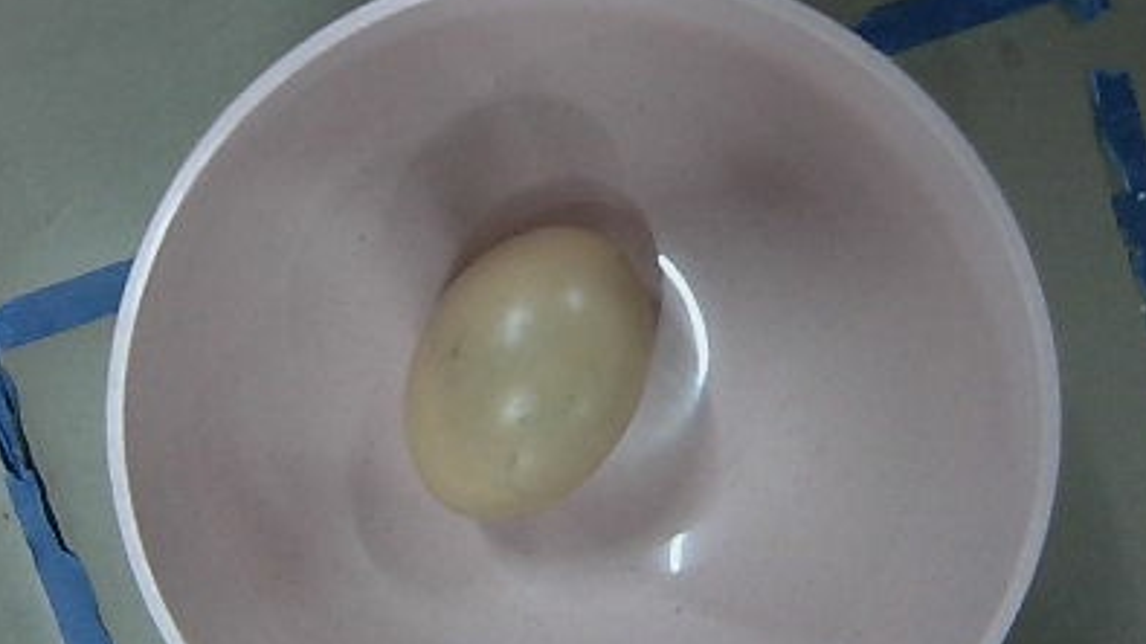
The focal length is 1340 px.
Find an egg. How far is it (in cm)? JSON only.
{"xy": [526, 378], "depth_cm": 23.8}
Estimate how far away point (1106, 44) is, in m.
0.27
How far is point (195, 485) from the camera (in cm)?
22.8
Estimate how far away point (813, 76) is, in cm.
20.9
